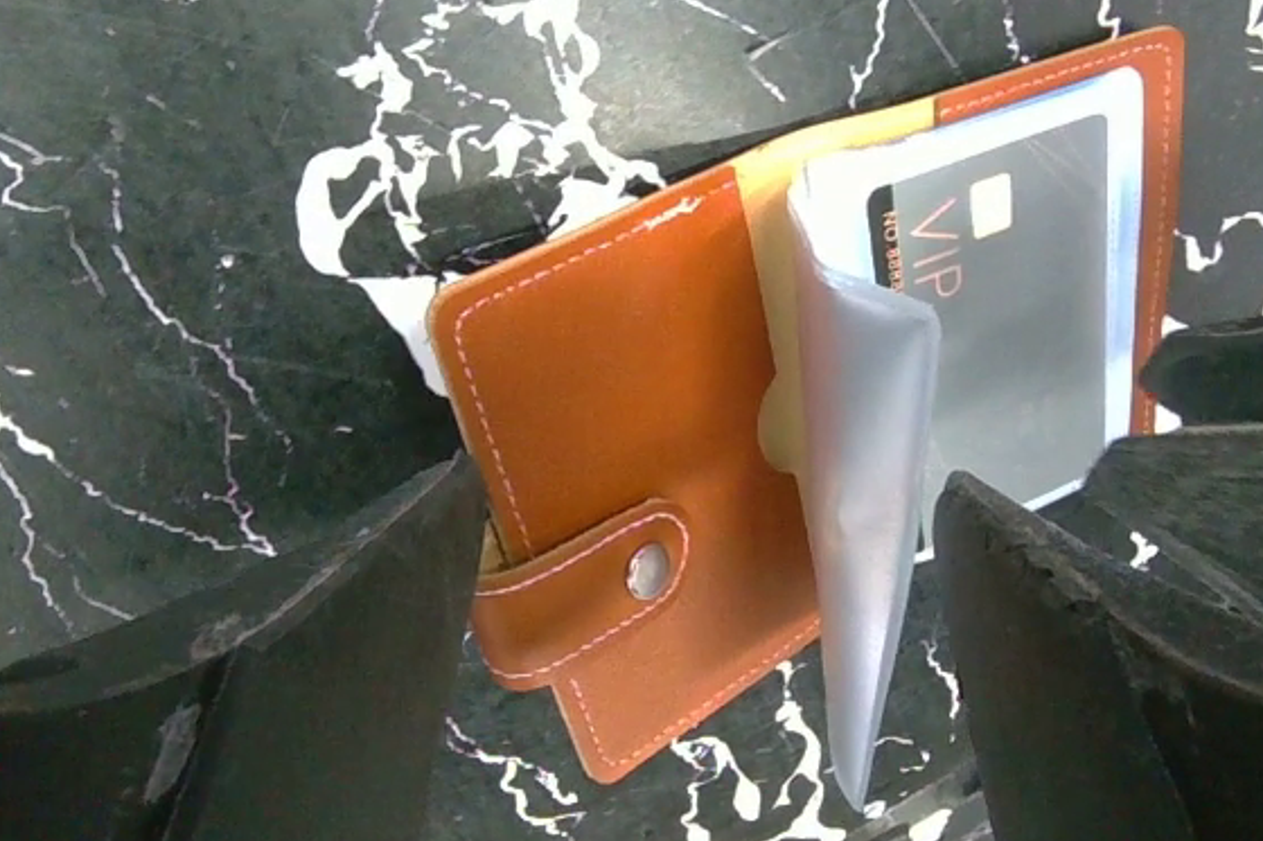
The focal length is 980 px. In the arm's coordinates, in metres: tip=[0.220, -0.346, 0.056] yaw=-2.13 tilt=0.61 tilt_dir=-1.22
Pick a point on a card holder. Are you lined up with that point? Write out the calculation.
Card holder: at (643, 350)
Spot straight below the gripper: (663, 436)
Offset right in the image ~ -0.003 m
Offset up in the image ~ 0.016 m
Image right, in the arm's axes = (cos(yaw), sin(yaw)) = (cos(-2.13), sin(-2.13)) = (-0.531, -0.848)
Image up, in the arm's axes = (-sin(yaw), cos(yaw)) = (0.848, -0.531)
Move = offset right * image right + offset up * image up = -0.003 * (-0.531, -0.848) + 0.016 * (0.848, -0.531) = (0.015, -0.006) m
Goal = tip + move = (0.220, -0.346) + (0.015, -0.006) = (0.235, -0.352) m
Distance to move = sqrt(0.015**2 + (-0.006)**2) = 0.016 m
Lined up (within 0.02 m)? 0.016 < 0.02, so yes
